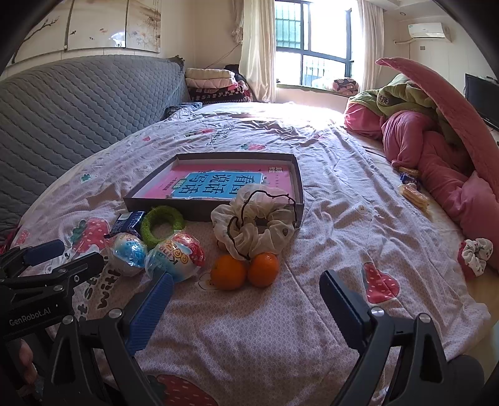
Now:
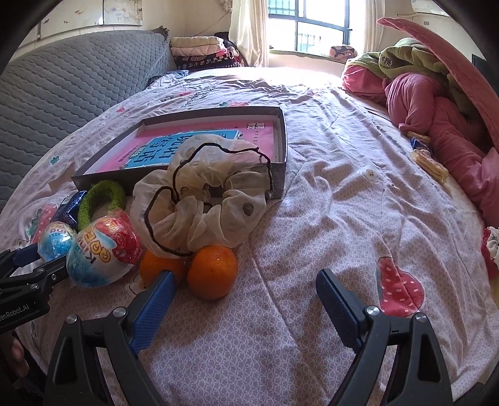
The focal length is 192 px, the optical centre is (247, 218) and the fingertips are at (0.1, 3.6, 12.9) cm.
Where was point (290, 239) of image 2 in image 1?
[307, 251]
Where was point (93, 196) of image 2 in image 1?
[153, 217]
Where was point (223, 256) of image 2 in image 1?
[272, 259]
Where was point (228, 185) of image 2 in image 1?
[270, 217]
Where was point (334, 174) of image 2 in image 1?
[335, 209]
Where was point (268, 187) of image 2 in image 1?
[294, 219]
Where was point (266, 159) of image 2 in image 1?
[292, 201]
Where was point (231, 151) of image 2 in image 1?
[272, 196]
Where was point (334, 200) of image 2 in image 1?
[335, 228]
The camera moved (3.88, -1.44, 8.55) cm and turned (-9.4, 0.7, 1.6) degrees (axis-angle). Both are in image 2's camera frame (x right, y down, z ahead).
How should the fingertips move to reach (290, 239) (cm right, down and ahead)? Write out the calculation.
Match in image 1: (307, 251)
Lens distortion: too large to triangulate
Depth: about 14.7 cm
Right of the camera = (x - centre x) * depth / focal length = (290 - 247) * 14.7 / 192 = 3.3 cm
Down from the camera = (y - centre y) * depth / focal length = (239 - 218) * 14.7 / 192 = 1.6 cm
From the fingertips = (right, down, depth) - fingertips = (3.3, 1.6, 14.7) - (0.1, 3.6, 12.9) = (3.2, -2.0, 1.8) cm
If I closed now, would that point be between the fingertips? no
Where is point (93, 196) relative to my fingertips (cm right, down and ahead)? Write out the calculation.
Match in image 1: (153, 217)
Lens distortion: too large to triangulate
Depth: about 17.2 cm
Right of the camera: about -18.3 cm
Down from the camera: about -2.6 cm
From the fingertips = (right, down, depth) - fingertips = (-18.3, -2.6, 17.2) - (0.1, 3.6, 12.9) = (-18.4, -6.2, 4.3) cm
If I closed now, would that point be between the fingertips? no
